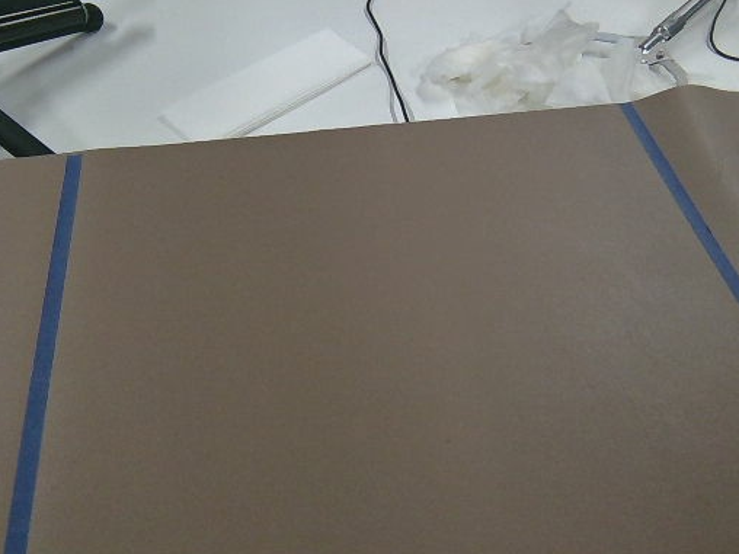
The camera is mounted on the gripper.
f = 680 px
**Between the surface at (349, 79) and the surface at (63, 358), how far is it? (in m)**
0.43 m

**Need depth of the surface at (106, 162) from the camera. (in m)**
0.46 m

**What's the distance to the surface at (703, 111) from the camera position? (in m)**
0.50 m

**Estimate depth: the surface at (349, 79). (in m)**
0.69 m

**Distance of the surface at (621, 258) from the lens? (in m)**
0.42 m

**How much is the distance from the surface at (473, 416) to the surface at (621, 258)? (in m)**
0.15 m

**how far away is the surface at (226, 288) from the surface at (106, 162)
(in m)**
0.14 m

